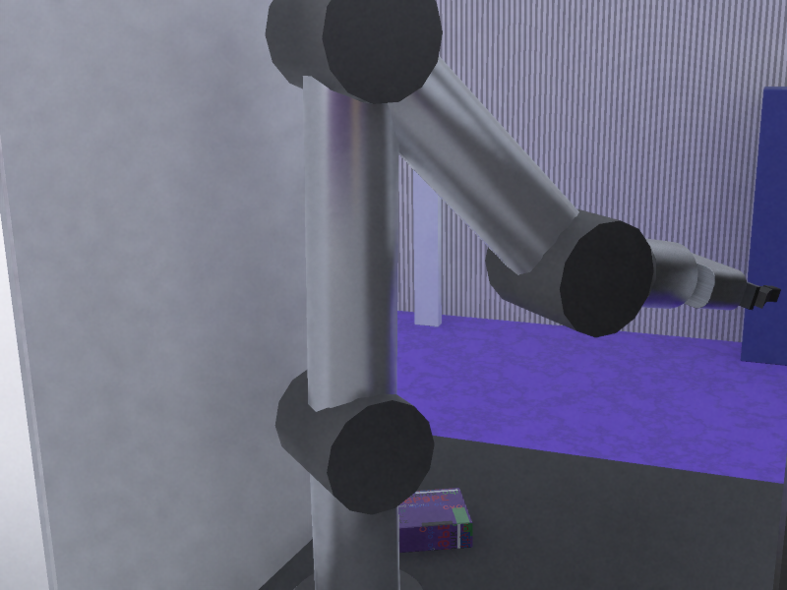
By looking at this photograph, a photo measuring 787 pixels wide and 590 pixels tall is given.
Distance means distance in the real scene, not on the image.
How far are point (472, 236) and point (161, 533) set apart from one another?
11.845ft

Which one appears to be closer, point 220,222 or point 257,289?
point 220,222

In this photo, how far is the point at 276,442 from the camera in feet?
3.025

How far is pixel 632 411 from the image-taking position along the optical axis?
341.0 centimetres

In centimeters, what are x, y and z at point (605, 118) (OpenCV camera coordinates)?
(83.6, -69.6, 400.1)

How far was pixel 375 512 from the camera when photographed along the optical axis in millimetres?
768

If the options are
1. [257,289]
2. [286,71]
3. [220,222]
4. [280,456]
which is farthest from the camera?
[280,456]

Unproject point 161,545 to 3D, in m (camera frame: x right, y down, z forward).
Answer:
(-0.178, 0.193, 0.781)

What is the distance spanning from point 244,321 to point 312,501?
16.1 cm

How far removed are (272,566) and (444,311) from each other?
11.640 ft

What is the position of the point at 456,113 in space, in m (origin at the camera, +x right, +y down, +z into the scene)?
(0.045, -0.128, 0.719)

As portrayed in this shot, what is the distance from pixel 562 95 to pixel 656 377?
117.6 cm

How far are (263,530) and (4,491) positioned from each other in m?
0.294

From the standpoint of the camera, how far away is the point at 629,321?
2.585 ft

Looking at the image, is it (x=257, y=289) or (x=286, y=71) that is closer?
(x=286, y=71)

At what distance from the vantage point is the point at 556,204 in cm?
76.3

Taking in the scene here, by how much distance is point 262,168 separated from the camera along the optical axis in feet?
2.793

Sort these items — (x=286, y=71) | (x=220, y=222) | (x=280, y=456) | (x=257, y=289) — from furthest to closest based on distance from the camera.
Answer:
(x=280, y=456), (x=257, y=289), (x=220, y=222), (x=286, y=71)

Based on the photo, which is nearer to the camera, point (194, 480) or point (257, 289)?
point (194, 480)

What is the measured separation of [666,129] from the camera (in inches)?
154.83

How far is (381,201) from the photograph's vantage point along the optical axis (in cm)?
72.3

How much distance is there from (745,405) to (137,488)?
303.7 cm

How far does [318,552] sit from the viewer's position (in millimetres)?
809
